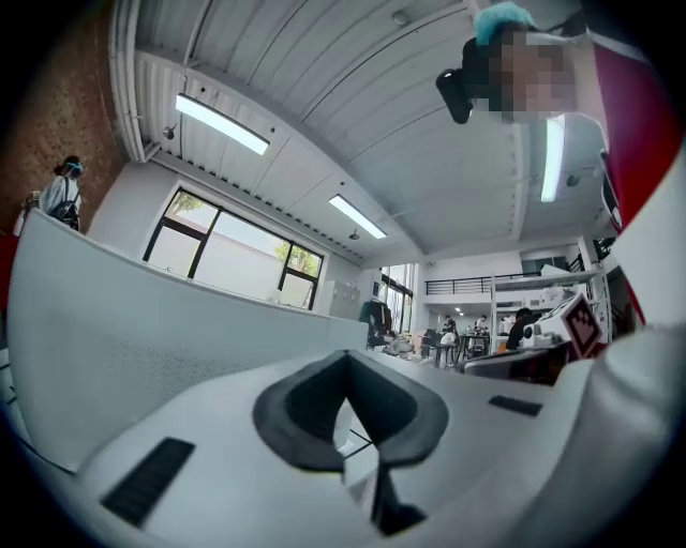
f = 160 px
(1) I'd like the distance from the camera to the point at (x=422, y=273). Round it.
Solution: 18 feet
(2) For the log: distance between the point at (x=314, y=246) and the point at (x=200, y=197)? Round it.
Solution: 8 feet
(3) Am I right that the point at (x=200, y=197) is closer to the camera than the point at (x=314, y=246), or not?
Solution: yes
